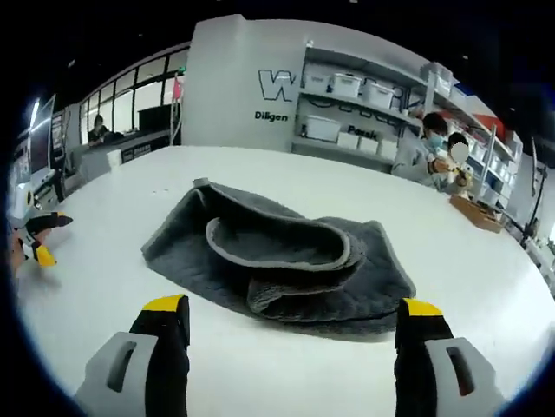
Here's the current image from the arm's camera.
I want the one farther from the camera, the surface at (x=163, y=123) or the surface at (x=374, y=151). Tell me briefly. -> Farther: the surface at (x=163, y=123)
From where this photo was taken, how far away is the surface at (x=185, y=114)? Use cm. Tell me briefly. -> Somewhere near 208 cm.
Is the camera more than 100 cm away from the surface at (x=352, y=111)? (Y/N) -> Y.
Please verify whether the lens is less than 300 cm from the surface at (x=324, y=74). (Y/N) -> Y.
